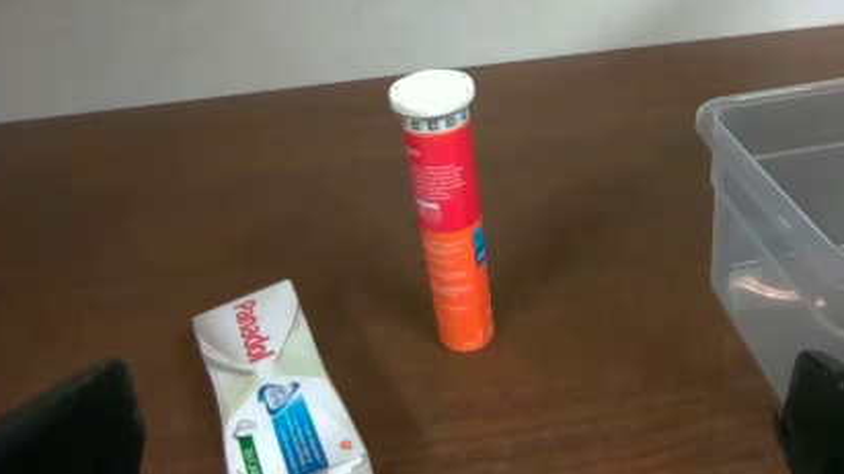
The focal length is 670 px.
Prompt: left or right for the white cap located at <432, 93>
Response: left

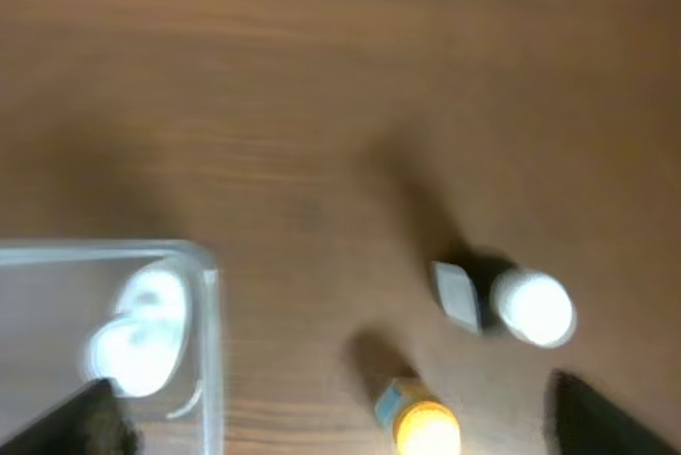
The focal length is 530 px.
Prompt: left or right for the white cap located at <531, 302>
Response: right

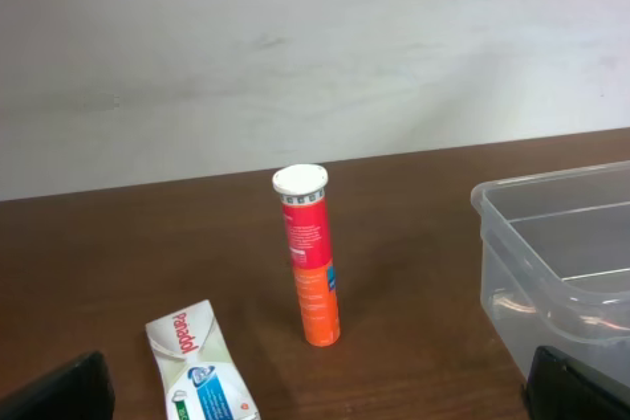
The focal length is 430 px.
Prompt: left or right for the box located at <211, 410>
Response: left

